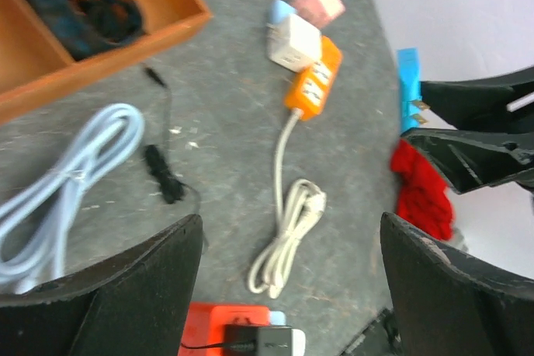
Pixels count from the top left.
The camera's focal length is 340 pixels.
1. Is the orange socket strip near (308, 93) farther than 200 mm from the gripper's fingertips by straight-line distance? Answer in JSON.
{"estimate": true}
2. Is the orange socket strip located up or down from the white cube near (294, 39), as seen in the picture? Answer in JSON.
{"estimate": "down"}
